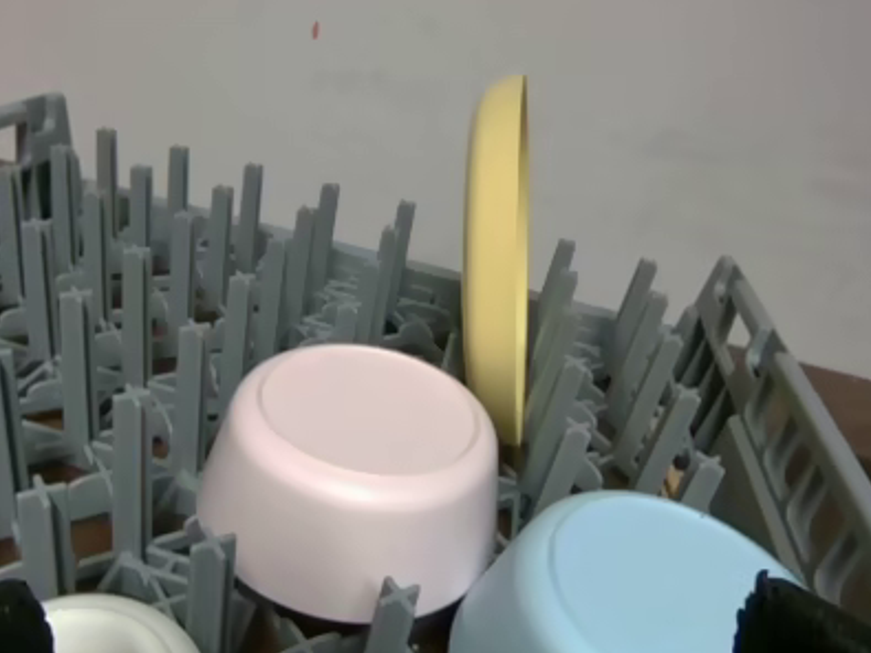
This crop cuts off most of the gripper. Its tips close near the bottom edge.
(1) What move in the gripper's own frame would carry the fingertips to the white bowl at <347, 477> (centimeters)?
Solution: left: 1 / down: 6 / forward: 12
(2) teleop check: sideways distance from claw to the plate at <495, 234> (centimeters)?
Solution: right: 4
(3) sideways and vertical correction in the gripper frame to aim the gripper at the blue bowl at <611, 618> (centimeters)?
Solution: right: 6 / down: 7
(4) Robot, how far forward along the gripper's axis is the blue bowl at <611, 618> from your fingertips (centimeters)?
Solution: 7
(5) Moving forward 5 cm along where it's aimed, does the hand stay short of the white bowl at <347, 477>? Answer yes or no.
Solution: Yes.
